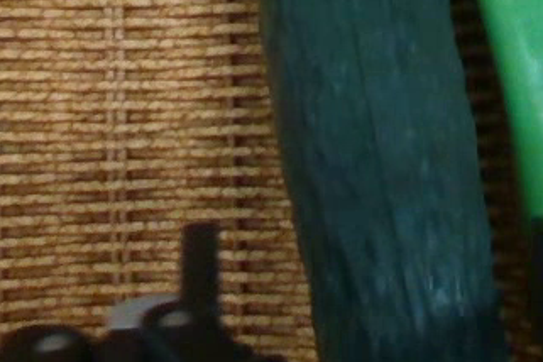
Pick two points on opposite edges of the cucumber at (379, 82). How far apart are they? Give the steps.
Physical size ≈ 3.5 cm
Opposite edges: (273, 100), (460, 69)
Apparent size = sqrt((460 - 273)^2 + (100 - 69)^2) = 190 px
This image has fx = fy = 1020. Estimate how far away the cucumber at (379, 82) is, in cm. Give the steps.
Depth = focal length * physical size / apparent size = 1020 * 3.5 / 190 = 18.8 cm
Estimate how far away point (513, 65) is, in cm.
19.7
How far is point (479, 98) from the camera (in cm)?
21.4
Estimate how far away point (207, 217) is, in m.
0.239
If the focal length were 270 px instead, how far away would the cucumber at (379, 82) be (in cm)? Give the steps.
Depth = focal length * physical size / apparent size = 270 * 3.5 / 190 = 5.0 cm
